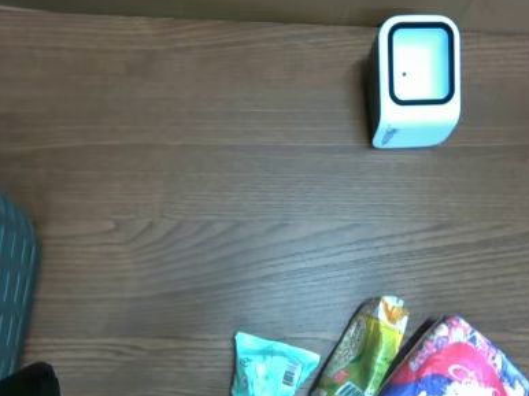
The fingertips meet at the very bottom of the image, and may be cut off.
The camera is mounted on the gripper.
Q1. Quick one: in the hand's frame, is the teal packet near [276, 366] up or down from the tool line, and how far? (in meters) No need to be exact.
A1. Shift 0.23 meters down.

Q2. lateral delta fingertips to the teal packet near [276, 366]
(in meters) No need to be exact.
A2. I'd say 0.01 meters left.

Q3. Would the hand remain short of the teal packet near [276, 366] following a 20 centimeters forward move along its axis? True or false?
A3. true

